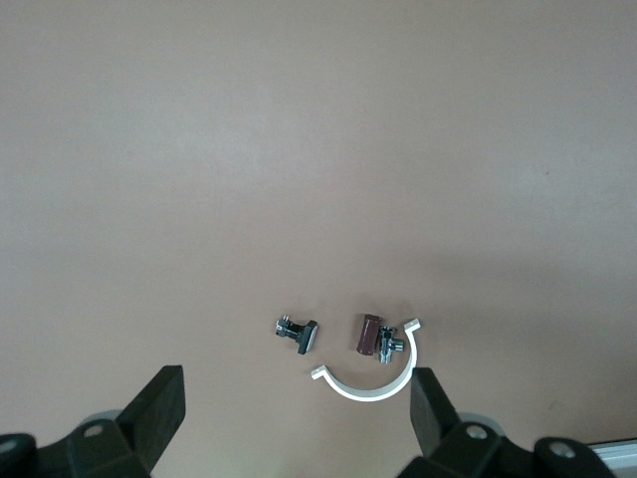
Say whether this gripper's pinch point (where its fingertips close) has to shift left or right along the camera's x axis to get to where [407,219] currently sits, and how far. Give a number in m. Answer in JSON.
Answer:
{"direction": "right", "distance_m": 0.147}

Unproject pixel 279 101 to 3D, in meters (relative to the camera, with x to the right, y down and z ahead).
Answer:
(-0.066, -0.222, 0.602)

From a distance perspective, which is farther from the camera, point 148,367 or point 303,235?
point 148,367

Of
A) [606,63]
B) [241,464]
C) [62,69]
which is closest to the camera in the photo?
[606,63]

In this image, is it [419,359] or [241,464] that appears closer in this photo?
[419,359]

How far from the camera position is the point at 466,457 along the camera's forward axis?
0.312ft

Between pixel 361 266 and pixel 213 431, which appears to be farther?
pixel 213 431

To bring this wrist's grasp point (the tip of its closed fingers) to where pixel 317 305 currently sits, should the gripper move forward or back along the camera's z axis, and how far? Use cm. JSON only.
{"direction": "forward", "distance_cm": 47.9}

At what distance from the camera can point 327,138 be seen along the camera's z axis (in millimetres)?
605

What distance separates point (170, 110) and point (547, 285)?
2.185 feet

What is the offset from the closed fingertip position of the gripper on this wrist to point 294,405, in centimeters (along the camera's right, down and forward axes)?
(-3.8, 22.1, 50.6)

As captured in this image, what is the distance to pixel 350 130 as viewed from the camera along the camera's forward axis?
60.1cm

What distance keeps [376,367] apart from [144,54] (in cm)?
63.3

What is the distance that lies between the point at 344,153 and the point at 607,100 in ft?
1.306

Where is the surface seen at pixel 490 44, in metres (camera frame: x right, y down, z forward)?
(0.251, -0.297, 0.570)

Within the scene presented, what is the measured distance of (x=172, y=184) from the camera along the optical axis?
0.632 meters

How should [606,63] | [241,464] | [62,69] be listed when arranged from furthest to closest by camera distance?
[241,464] > [62,69] > [606,63]

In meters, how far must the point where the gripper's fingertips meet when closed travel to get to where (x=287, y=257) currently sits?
0.475

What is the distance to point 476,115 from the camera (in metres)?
0.585

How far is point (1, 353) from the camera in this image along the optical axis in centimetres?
69.4

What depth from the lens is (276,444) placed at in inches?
26.86

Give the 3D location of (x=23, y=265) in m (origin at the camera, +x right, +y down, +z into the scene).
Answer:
(-0.522, 0.039, 0.669)

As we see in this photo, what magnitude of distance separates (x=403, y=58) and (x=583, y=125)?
290 millimetres

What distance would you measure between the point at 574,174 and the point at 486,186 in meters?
0.134

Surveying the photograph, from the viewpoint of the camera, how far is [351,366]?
0.653 m

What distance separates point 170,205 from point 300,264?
0.772ft

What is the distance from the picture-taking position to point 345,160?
60.8 cm
